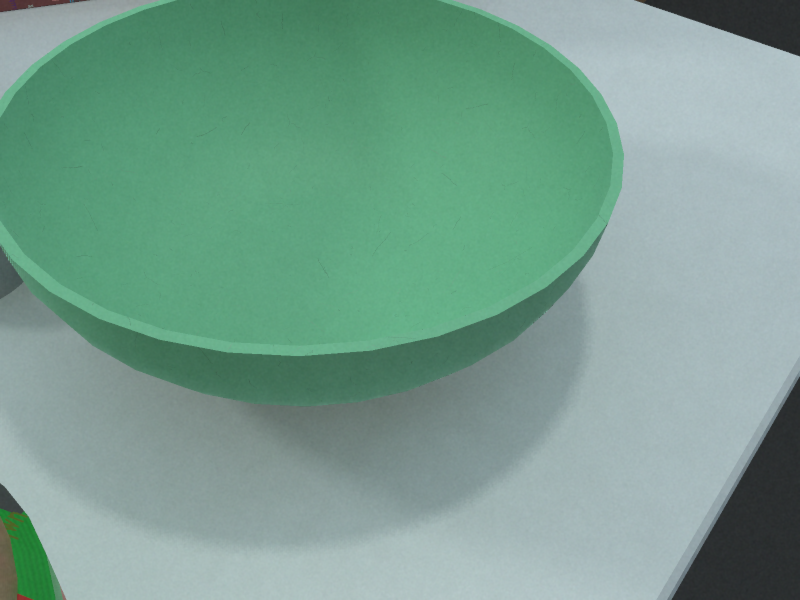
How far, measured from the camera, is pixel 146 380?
0.872ft

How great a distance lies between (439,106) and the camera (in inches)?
12.82

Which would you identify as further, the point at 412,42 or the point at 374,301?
the point at 412,42

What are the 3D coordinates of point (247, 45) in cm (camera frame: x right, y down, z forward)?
(-5.4, -8.9, 32.6)

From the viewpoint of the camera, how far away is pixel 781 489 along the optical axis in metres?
1.001

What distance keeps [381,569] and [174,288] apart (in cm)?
11.2

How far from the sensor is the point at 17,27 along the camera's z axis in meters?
0.406

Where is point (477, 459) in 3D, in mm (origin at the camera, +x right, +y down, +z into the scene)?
(21, 43, 250)

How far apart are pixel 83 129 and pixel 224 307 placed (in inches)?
2.90

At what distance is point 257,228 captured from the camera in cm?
30.9

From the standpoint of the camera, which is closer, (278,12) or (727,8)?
(278,12)

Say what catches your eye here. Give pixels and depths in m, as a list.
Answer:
- bowl (304, 191): 0.323 m

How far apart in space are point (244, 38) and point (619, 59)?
0.170 meters

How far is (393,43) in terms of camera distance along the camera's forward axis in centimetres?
32.8

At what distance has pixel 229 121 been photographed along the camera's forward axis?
1.072ft

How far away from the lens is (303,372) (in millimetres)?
203

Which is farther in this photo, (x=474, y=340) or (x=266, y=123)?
(x=266, y=123)

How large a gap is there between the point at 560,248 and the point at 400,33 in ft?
0.355
